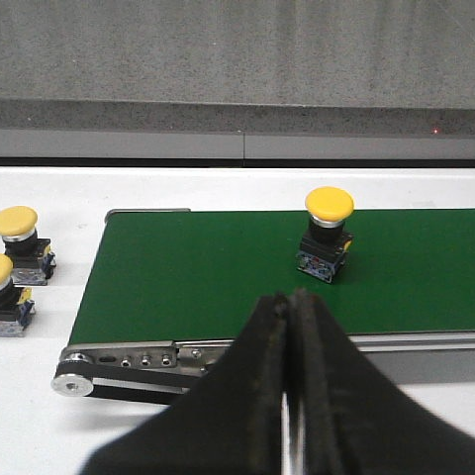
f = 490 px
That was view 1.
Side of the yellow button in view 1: right.
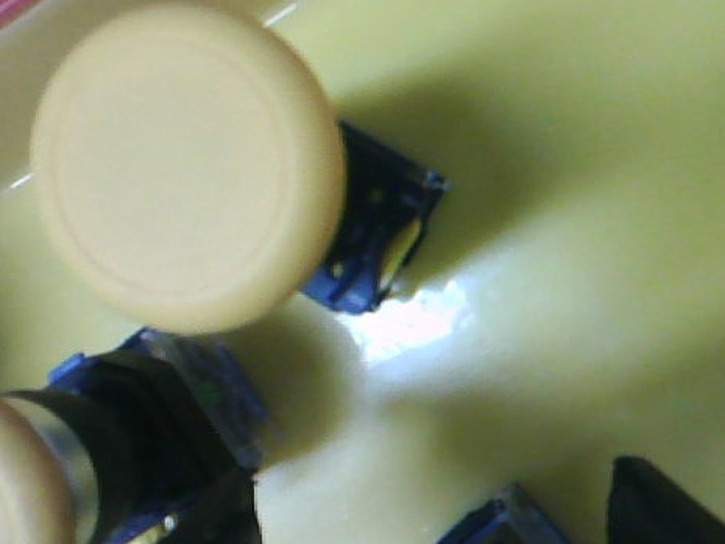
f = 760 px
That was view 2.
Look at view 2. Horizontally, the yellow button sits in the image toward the left.
